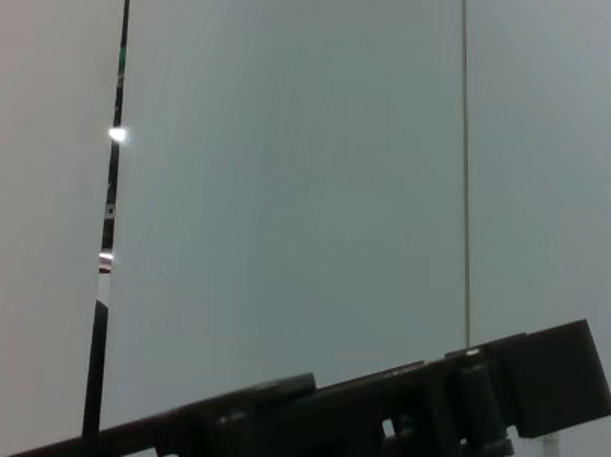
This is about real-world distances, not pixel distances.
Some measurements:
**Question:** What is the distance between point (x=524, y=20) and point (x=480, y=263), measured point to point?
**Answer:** ~14.9 cm

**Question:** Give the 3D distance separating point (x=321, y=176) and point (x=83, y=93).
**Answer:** ~29.4 cm

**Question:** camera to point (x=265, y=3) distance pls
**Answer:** ~73.1 cm

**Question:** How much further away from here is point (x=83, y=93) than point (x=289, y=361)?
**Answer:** ~19.5 cm

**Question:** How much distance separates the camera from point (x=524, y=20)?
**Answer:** ~54.5 cm

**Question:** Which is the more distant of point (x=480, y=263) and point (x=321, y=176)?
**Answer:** point (x=321, y=176)

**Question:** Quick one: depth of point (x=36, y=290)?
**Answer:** ~79.0 cm

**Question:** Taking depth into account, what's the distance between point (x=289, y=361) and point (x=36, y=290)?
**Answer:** ~26.5 cm

